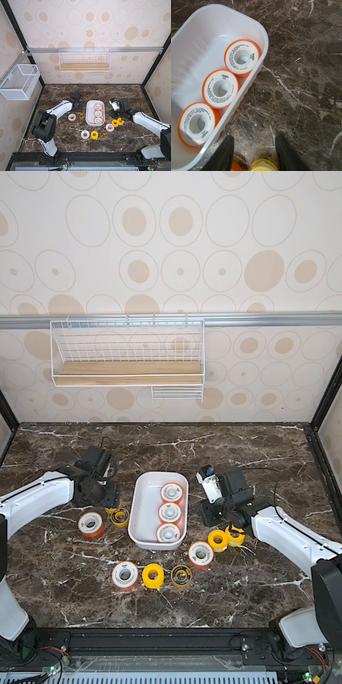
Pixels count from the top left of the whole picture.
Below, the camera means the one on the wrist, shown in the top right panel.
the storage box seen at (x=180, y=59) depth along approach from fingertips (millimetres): 135
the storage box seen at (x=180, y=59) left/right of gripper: left
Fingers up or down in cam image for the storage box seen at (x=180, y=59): up
